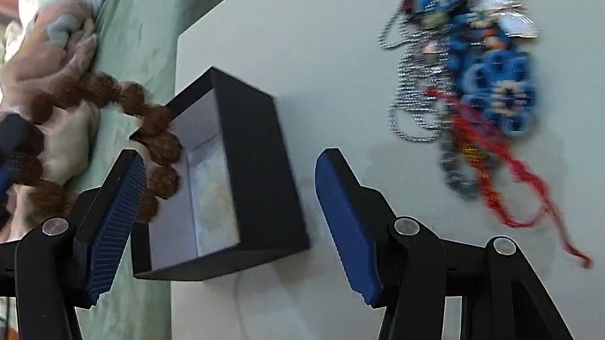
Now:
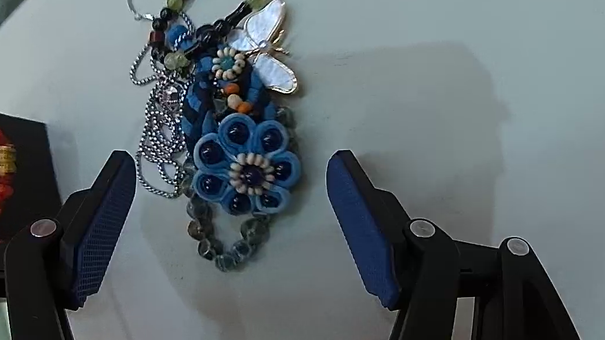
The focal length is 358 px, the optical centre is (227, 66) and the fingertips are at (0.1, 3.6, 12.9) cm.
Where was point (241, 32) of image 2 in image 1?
out of view
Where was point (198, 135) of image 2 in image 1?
[464, 68]
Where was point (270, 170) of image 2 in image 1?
[520, 96]
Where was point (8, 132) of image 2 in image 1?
[241, 97]
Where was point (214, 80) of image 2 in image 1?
[470, 29]
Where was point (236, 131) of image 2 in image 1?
[496, 63]
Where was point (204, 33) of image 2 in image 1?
out of view
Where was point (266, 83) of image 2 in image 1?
[513, 31]
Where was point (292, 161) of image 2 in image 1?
[535, 91]
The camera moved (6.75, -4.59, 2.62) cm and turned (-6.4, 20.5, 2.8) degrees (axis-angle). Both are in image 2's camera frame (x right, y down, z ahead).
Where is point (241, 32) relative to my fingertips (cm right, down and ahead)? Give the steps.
Same point in image 1: out of view, so can't triangulate
Depth by eye ~ 15.5 cm
Right of the camera = (x - centre x) * depth / focal length = (241 - 227) * 15.5 / 358 = 0.6 cm
Down from the camera = (y - centre y) * depth / focal length = (32 - 66) * 15.5 / 358 = -1.5 cm
From the fingertips = (right, down, depth) - fingertips = (0.6, -1.5, 15.5) - (0.1, 3.6, 12.9) = (0.5, -5.1, 2.6) cm
If I closed now, would that point be between the fingertips? no
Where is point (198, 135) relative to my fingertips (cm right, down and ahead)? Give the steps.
Same point in image 1: (464, 68)
Lens distortion: too large to triangulate
Depth by eye ~ 13.9 cm
Right of the camera = (x - centre x) * depth / focal length = (198 - 227) * 13.9 / 358 = -1.1 cm
Down from the camera = (y - centre y) * depth / focal length = (135 - 66) * 13.9 / 358 = 2.7 cm
From the fingertips = (right, down, depth) - fingertips = (-1.1, 2.7, 13.9) - (0.1, 3.6, 12.9) = (-1.2, -0.9, 1.0) cm
If I closed now, would that point be between the fingertips? maybe
